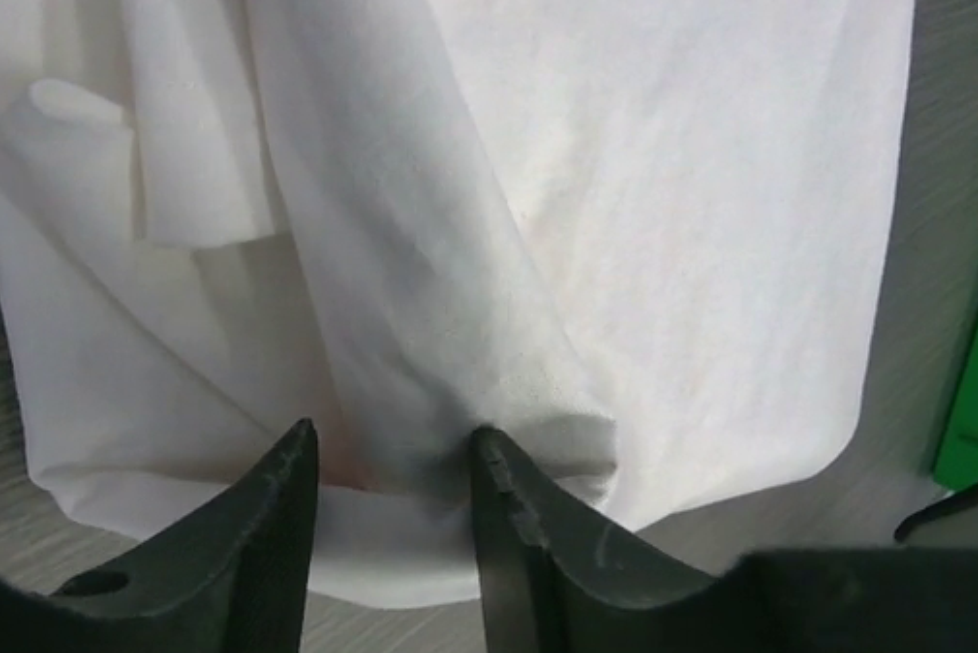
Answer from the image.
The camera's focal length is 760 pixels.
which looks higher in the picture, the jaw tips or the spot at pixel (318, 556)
the jaw tips

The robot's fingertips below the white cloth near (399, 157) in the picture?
yes

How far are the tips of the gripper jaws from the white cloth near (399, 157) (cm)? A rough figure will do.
6 cm

